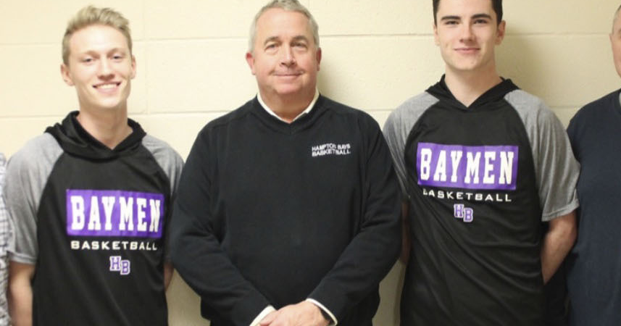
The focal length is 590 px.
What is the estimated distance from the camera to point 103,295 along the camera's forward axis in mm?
1773

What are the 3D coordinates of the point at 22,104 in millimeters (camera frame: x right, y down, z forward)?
(-1105, -223, 2241)

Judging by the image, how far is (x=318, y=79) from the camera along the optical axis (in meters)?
2.26

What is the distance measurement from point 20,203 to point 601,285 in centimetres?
183

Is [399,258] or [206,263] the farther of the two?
[399,258]

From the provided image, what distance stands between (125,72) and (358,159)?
790mm

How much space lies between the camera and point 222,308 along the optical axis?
1.74 metres

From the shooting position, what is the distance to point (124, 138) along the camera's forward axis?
1923 mm

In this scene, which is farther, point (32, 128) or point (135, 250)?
point (32, 128)

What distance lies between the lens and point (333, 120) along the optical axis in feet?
6.39

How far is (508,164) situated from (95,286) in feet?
4.45

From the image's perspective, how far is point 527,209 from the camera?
1.91m

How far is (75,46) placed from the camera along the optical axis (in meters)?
1.87

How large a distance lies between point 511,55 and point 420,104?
1.67 ft

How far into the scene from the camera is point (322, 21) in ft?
7.40

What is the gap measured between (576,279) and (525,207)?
307mm

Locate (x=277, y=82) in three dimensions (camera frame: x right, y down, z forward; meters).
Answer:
(-0.11, -0.25, 1.87)

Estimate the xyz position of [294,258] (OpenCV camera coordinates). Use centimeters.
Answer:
(-5, 30, 180)

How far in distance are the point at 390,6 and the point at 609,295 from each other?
4.14ft

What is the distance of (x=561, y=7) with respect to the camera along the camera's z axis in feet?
7.53

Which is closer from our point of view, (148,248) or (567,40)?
(148,248)
